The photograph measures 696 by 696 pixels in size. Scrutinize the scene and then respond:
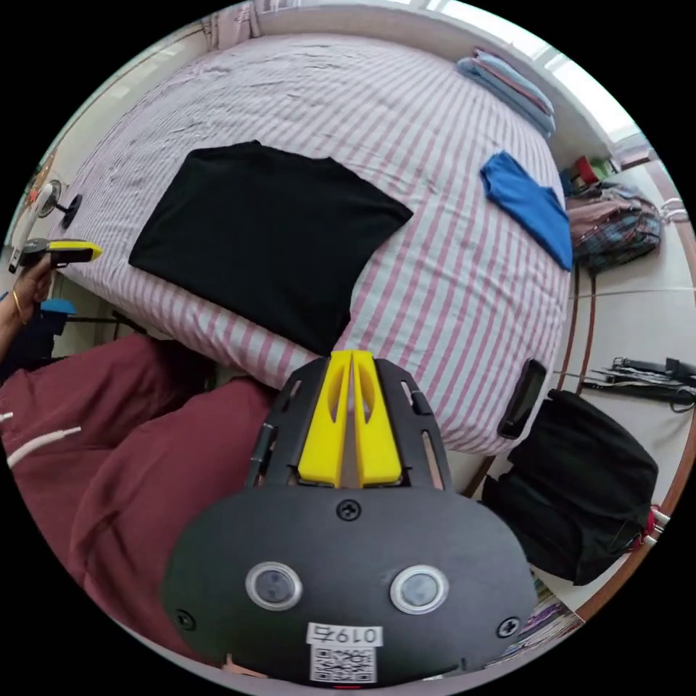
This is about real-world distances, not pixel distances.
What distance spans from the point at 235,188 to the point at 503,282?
615 millimetres

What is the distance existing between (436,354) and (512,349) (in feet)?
0.723

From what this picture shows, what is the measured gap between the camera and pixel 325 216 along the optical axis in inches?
12.68

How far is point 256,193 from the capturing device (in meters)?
0.303

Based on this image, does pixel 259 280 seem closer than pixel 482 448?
Yes

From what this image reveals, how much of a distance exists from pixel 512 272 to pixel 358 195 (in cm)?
38.5

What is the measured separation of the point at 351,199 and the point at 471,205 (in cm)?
28.9

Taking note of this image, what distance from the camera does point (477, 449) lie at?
45.1 centimetres

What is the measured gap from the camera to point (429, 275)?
1.170ft

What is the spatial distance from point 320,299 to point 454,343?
266 millimetres

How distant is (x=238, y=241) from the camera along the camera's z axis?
0.306m

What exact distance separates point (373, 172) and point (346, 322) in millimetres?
342

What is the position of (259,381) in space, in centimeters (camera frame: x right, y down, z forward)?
(-17.7, 5.4, 36.6)

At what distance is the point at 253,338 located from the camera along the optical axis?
0.325 m

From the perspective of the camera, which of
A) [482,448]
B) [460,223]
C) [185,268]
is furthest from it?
[482,448]

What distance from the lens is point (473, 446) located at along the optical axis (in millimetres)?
444

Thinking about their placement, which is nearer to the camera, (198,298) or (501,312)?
(198,298)

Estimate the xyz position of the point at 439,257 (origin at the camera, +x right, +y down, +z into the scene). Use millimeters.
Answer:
(177, -192, 355)

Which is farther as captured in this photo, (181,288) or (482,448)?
(482,448)

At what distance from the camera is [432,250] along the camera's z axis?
13.92 inches

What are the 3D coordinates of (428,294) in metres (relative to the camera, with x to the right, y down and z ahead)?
(0.146, -0.112, 0.358)

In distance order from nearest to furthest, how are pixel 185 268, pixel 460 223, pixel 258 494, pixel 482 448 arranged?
1. pixel 258 494
2. pixel 185 268
3. pixel 460 223
4. pixel 482 448

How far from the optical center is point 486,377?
0.385 metres
